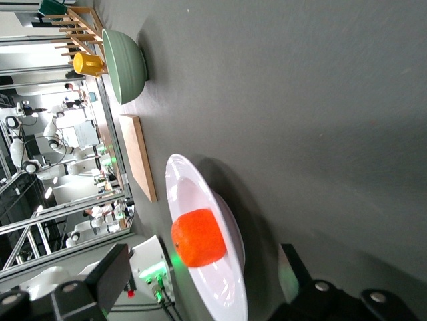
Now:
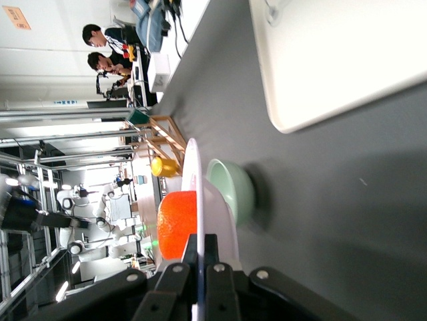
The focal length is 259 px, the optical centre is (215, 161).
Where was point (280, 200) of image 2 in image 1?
[157, 62]
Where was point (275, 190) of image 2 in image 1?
[154, 53]
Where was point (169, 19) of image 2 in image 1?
out of view
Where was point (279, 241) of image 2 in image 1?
[162, 106]
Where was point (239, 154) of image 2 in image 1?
[132, 26]
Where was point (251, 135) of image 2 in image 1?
out of view
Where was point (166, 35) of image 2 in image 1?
out of view
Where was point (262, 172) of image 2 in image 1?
[145, 37]
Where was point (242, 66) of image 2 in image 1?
out of view
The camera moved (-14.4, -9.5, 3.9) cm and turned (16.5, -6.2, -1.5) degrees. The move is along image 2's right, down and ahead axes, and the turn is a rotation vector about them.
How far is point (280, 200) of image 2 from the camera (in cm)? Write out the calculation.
In image 1: (157, 62)
Lens distortion: small
With the camera's turn undone = (157, 62) rotated by (-16.5, 6.2, 1.5) degrees = (190, 141)
Disparity in x = 190 − 280 = -90 px
Pixels from centre = 190 − 215 = -25 px
Depth = (focal length × move right − pixels from centre × move ahead) / disparity = (259 × (-14.4) − (-25) × 3.9) / (-90) = (-3729.6 − (-97.5)) / (-90) = -3632.1 / (-90) = 40.4 cm
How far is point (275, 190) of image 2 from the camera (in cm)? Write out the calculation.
In image 1: (154, 53)
Lens distortion: small
With the camera's turn undone = (154, 53) rotated by (-16.5, 6.2, 1.5) degrees = (188, 133)
Disparity in x = 188 − 275 = -87 px
Pixels from centre = 188 − 215 = -27 px
Depth = (focal length × move right − pixels from centre × move ahead) / disparity = (259 × (-14.4) − (-27) × 3.9) / (-87) = (-3729.6 − (-105.3)) / (-87) = -3624.3 / (-87) = 41.7 cm
